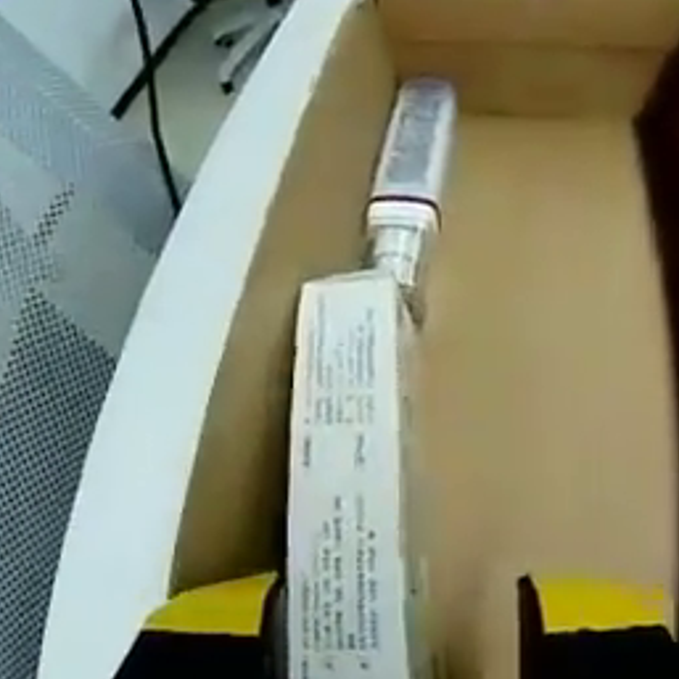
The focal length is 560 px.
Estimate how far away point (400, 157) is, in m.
0.223
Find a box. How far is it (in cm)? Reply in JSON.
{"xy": [360, 669], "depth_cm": 9.7}
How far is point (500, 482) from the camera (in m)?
0.181
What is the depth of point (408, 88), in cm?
24.7
